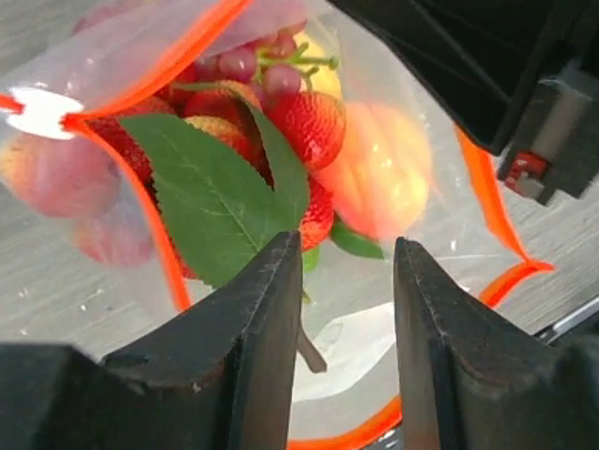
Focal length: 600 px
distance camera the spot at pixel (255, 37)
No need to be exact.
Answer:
about 11 inches
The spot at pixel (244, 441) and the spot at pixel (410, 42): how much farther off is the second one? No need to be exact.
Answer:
about 4 inches
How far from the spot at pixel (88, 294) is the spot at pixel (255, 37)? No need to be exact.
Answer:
about 8 inches
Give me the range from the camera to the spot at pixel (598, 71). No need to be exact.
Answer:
about 5 inches
